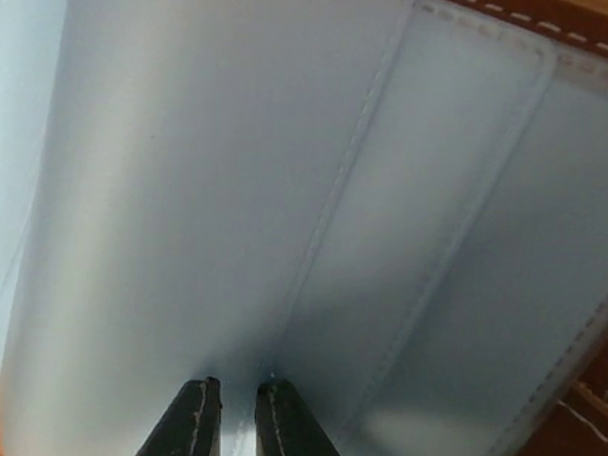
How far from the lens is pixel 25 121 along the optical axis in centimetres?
9.1

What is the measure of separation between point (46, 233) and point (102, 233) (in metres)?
0.013

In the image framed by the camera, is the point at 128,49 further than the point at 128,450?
No

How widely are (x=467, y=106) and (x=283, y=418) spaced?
0.151 ft

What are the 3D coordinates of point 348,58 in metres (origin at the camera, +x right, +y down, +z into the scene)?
(0.006, -0.022, 0.074)

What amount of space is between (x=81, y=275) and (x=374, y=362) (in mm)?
48

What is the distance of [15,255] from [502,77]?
0.086 m

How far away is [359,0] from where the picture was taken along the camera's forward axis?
0.235 feet

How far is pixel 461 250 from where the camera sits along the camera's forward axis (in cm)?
8.0

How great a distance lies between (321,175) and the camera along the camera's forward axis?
80mm

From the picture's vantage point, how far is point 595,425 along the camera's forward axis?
82 mm

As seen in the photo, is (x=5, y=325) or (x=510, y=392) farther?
(x=5, y=325)

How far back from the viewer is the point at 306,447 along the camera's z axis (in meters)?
0.069

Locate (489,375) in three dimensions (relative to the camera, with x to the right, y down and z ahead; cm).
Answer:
(2.6, 2.1, 8.5)

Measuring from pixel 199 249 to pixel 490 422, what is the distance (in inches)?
1.93

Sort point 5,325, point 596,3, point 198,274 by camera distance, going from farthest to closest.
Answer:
point 5,325 > point 198,274 > point 596,3

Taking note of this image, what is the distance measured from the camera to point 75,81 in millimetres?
82

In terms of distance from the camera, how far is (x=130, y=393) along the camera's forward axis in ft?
0.323

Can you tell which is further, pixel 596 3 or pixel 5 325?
pixel 5 325

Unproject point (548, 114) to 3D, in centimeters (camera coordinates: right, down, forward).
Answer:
(2.9, -1.4, 7.2)

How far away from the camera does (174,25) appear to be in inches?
2.93

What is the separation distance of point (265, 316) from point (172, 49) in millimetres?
42

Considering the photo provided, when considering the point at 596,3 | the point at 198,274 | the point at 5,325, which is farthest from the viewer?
the point at 5,325
